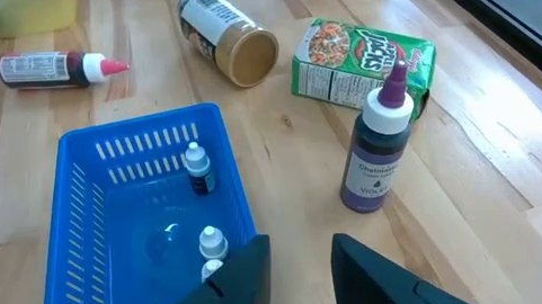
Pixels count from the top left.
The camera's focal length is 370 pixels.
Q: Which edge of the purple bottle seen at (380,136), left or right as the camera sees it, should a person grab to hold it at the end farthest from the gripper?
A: Right
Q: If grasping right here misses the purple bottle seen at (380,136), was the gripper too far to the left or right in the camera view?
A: Left
